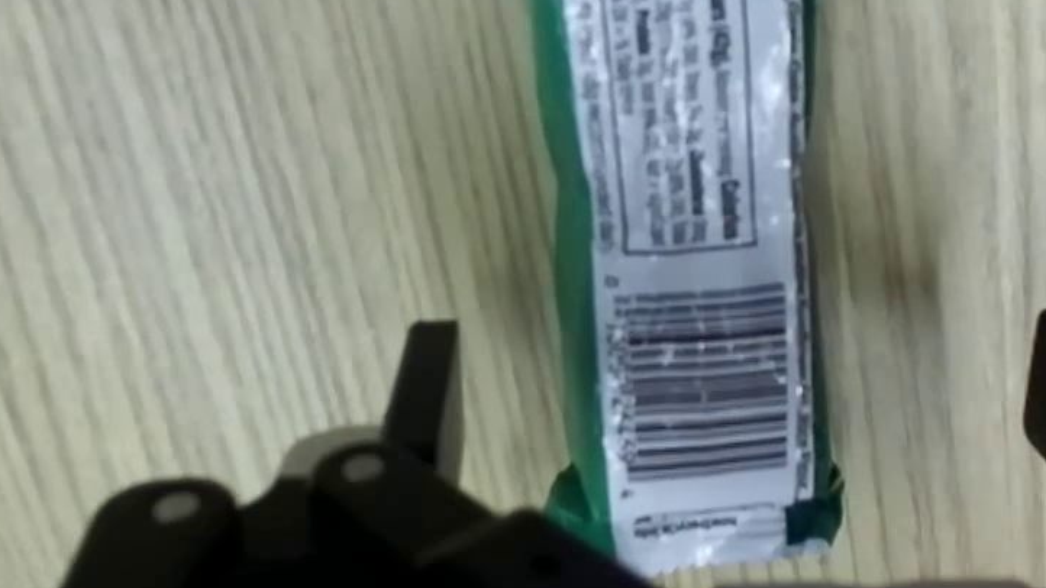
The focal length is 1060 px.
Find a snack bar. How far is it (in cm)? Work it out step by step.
Location: (690, 61)
Edges: (550, 154), (806, 146)
Apparent size = √((806 - 550)² + (154 - 146)²) = 256 px
Real size ≈ 3.7 cm
Distance from the camera = focal length × real size / apparent size = 1060 × 3.7 / 256 = 15.3 cm
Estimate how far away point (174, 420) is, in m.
0.186
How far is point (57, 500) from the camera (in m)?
0.190
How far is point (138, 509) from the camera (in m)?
0.107
